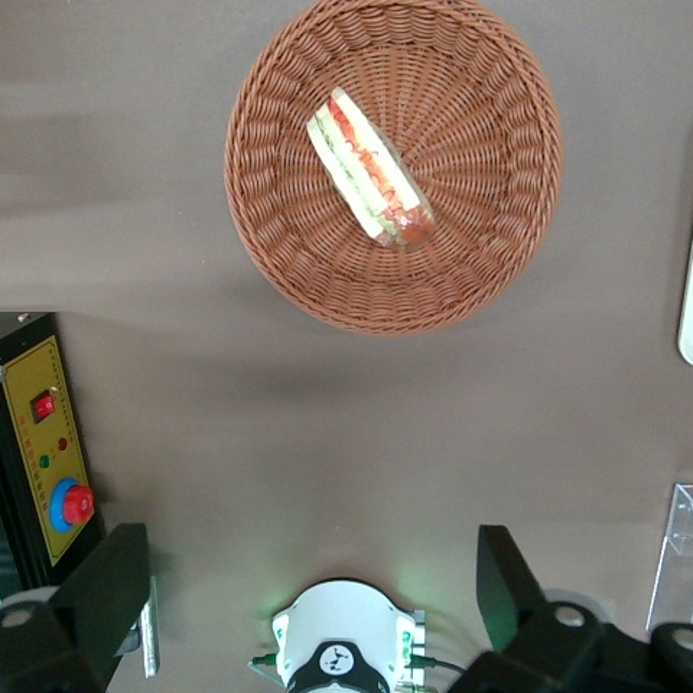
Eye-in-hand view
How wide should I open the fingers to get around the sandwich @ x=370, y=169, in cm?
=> 5.2 cm.
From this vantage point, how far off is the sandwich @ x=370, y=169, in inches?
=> 17.4 in.
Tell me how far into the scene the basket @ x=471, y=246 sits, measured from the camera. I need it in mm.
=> 545 mm.
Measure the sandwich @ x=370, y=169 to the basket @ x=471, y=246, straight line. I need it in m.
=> 0.150 m.
